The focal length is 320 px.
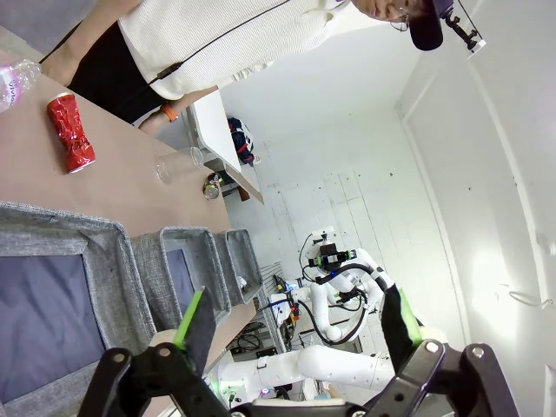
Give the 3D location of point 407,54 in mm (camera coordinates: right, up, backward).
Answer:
(1159, 1452, -2458)

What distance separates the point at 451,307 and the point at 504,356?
3.694 ft

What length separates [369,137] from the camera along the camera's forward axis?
3640mm

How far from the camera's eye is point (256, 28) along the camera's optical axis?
24.93 inches

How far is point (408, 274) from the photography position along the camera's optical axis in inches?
137.46

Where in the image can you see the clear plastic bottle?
(16, 78)

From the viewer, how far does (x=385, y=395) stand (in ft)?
0.235

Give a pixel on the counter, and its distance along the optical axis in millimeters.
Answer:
(130, 187), 607 millimeters

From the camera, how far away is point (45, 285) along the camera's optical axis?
1.026 ft

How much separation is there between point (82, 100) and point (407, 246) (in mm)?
3613

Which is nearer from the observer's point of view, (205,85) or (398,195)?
(205,85)

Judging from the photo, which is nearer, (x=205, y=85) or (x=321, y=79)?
(x=205, y=85)

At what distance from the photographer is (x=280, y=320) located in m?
2.039

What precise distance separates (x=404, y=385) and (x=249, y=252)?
42.05 inches

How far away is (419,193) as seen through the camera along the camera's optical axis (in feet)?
11.598

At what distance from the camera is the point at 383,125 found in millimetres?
3627

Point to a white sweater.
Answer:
(217, 34)

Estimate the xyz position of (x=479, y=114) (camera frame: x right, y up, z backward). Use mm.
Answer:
(1506, 752, -1967)

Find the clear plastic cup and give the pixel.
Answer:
(169, 166)

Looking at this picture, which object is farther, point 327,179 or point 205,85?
point 327,179

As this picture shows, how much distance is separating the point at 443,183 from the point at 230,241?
2759 mm

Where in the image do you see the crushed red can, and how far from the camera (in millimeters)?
(71, 132), 397 millimeters
